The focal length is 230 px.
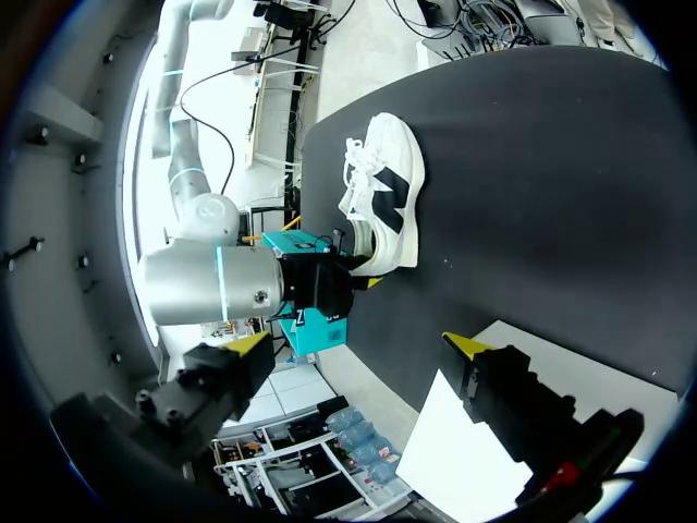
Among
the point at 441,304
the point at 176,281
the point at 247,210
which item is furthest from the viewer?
the point at 247,210

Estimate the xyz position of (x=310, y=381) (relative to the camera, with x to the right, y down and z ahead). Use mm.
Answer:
(-629, 1848, 2967)

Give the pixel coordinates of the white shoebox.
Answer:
(469, 458)

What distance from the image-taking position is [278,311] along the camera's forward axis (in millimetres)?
287

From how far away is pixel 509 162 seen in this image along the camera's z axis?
23.2cm

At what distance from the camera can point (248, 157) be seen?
97.51 inches

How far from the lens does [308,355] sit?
10.476 ft

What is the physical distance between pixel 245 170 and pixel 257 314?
3.18 metres

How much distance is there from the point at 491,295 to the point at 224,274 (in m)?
0.35

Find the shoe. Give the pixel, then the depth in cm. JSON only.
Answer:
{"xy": [388, 202], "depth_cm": 34.9}

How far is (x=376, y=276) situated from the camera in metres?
0.41

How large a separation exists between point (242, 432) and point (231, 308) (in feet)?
10.50

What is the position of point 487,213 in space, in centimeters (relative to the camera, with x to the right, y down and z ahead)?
(18.5, -6.0, 27.6)

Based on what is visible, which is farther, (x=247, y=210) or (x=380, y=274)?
(x=247, y=210)

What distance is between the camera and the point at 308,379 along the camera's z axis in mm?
3005

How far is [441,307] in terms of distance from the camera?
365 mm

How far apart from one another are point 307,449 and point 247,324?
6.735 feet

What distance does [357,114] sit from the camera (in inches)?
19.58

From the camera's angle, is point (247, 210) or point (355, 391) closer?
point (355, 391)
